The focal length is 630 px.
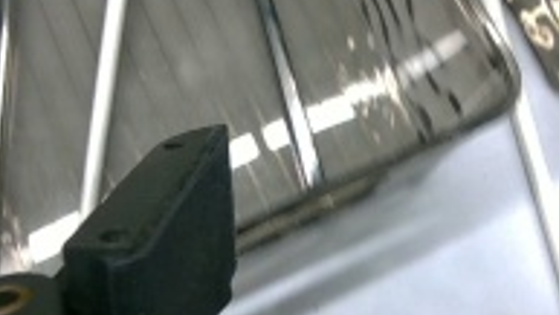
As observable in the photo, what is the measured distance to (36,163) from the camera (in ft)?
0.704

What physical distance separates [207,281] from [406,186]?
134 millimetres

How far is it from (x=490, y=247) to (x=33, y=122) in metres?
0.156

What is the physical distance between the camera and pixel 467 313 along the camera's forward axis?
0.203m

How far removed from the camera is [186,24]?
224mm

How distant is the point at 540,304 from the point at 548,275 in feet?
0.034

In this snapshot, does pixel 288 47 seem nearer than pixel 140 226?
No

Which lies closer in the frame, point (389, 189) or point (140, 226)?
point (140, 226)

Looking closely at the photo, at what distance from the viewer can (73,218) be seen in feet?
0.691

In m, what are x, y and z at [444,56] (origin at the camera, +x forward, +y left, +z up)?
(0.171, -0.047, 0.028)

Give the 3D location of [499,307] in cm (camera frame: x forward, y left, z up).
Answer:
(20.3, -7.3, -5.0)

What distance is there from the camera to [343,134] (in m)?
0.215

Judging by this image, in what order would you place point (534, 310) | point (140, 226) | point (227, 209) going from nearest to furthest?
point (140, 226) < point (227, 209) < point (534, 310)

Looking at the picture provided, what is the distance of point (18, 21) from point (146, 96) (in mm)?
50

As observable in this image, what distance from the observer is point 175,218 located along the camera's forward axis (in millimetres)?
79

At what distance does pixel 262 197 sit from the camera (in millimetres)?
211

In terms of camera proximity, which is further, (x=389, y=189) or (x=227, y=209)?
(x=389, y=189)

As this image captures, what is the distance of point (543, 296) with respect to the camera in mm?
204

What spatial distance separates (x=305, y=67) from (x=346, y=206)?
51 mm

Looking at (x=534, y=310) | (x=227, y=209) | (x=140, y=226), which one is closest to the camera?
(x=140, y=226)

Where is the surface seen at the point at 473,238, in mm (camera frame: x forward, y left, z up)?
(209, -66, -28)

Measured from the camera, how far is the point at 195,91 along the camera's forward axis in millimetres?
219
